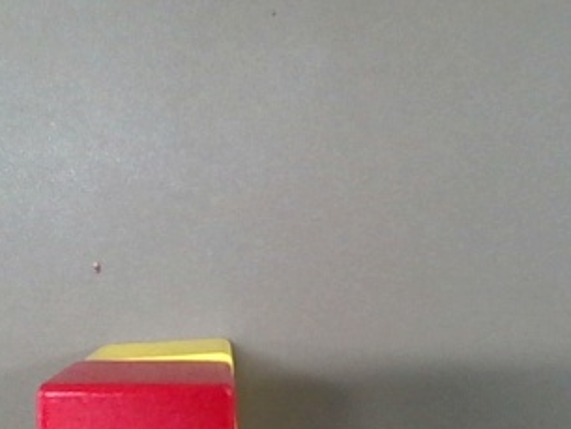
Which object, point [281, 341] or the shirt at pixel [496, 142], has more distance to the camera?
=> not in frame
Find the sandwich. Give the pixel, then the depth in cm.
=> no sandwich visible
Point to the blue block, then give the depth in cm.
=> no blue block in view
